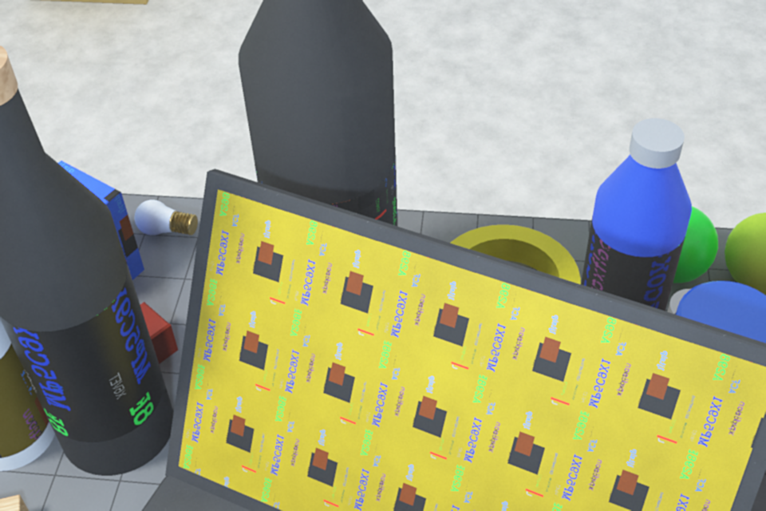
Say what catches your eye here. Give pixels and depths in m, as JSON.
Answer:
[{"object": "bottle", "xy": [641, 219], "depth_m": 0.620}]

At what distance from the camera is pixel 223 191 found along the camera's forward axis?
0.58 m

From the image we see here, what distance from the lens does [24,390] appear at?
0.64 metres

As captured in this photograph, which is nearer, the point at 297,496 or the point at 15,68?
the point at 297,496

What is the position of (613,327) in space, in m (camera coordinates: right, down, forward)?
(0.115, 0.036, 0.515)

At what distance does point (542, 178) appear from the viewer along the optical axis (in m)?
2.13

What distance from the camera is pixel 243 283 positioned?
0.59 meters

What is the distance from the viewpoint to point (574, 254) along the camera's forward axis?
0.79m

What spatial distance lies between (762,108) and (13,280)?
2.04m

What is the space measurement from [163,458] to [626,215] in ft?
1.10

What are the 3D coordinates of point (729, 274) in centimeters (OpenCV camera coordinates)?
(25.9, 1.4, 76.8)

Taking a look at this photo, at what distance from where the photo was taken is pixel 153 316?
0.72 metres

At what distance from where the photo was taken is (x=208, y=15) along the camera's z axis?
2.57m

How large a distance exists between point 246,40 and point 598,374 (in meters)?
0.26

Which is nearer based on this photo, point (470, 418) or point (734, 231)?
point (470, 418)

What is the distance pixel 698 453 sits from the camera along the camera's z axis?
51.3 centimetres

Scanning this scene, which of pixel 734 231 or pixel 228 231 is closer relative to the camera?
pixel 228 231

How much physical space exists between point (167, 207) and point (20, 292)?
27.5 centimetres
